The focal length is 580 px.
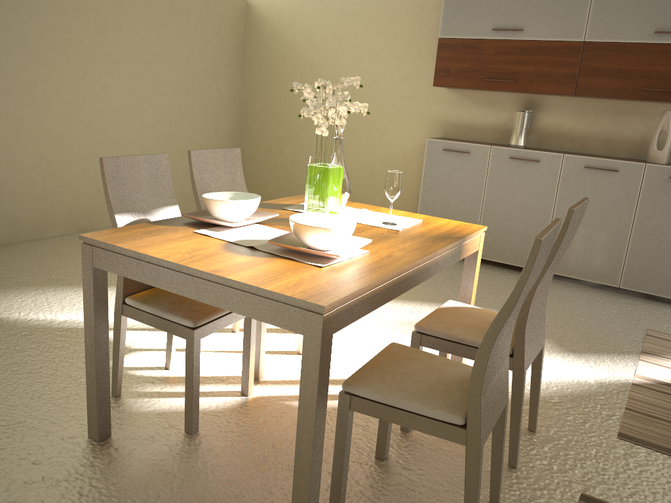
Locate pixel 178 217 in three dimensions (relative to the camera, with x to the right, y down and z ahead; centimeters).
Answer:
(-64, -14, 237)

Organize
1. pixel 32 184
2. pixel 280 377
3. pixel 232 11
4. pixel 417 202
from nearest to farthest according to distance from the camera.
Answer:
pixel 280 377
pixel 32 184
pixel 417 202
pixel 232 11

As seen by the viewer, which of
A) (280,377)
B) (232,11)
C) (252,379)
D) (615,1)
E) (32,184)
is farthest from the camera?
(232,11)

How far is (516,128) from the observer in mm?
4811

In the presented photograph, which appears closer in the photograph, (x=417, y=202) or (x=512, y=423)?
(x=512, y=423)

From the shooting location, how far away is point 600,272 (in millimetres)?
4568

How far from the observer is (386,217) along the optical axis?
2.68 meters

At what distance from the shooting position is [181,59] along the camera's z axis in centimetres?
560

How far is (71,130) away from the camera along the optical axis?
4754mm

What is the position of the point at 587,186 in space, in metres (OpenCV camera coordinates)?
(1.95, -0.50, 4.50)

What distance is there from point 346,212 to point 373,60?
334 centimetres

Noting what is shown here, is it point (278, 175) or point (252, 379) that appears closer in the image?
point (252, 379)

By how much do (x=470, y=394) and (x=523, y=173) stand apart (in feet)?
11.4

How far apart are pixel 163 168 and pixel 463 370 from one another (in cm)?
151

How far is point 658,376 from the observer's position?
312 centimetres

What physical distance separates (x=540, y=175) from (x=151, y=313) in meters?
3.48

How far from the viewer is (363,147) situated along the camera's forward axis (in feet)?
19.1

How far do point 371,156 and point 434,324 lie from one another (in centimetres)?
371

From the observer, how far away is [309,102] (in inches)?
92.0

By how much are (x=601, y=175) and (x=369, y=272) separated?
331 cm

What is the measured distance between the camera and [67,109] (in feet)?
15.4

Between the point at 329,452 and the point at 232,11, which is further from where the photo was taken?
the point at 232,11

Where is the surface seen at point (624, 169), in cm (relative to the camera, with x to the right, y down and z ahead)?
(216, -62, 435)
